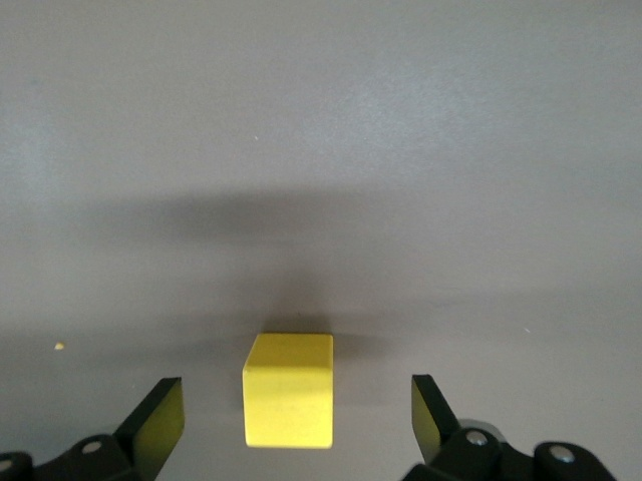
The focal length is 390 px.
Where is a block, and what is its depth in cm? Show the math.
Pixel: (289, 389)
Edges: (287, 333), (287, 448)
Size in pixels = 448 - 333 = 115 px
Real size: about 6.6 cm
Distance from the camera = focal length * real size / size in pixels = 390 * 6.6 / 115 = 22.4 cm
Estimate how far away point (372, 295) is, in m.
0.246
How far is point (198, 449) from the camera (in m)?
0.273
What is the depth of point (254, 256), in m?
0.243
